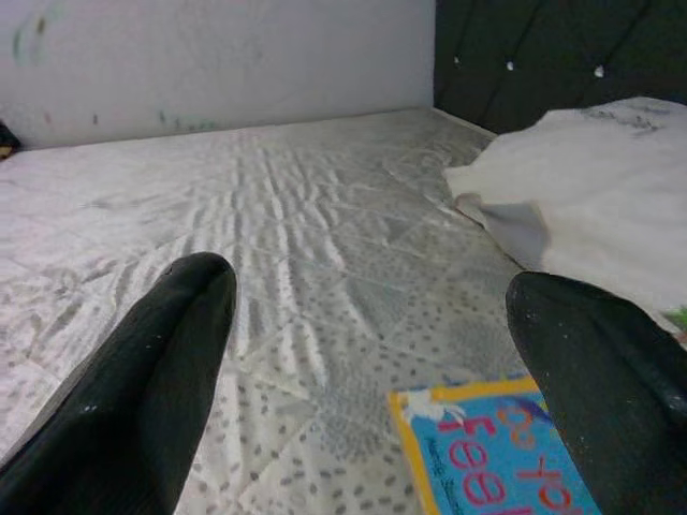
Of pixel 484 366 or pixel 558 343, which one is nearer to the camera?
pixel 558 343

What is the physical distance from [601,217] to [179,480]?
440mm

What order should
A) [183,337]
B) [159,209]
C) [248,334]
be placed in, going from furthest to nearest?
[159,209], [248,334], [183,337]

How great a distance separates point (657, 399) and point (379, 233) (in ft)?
1.976

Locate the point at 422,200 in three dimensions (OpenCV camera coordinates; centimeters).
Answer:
(13.6, -9.5, 76.0)

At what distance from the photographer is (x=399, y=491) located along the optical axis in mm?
302

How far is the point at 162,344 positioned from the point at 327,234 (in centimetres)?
59.9

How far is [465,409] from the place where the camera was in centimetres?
35.9

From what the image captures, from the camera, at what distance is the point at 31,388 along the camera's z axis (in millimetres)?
409

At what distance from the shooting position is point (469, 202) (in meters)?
0.648

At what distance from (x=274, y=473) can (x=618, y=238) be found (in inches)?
13.88

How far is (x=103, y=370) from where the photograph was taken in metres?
0.061

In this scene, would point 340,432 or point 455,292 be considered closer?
point 340,432

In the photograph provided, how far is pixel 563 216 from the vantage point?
0.449 m

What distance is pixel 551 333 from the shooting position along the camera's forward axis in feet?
0.280

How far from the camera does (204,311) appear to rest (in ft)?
0.269

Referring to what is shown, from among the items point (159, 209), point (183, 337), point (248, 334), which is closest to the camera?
point (183, 337)

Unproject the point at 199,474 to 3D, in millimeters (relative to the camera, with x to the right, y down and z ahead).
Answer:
(-108, 164, 321)

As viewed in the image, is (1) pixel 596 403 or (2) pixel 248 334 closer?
(1) pixel 596 403

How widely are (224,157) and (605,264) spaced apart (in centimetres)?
88.2

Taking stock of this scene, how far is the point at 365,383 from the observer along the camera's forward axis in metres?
0.393

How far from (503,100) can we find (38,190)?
1055 millimetres

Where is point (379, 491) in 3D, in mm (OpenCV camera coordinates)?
(24, 167, 303)
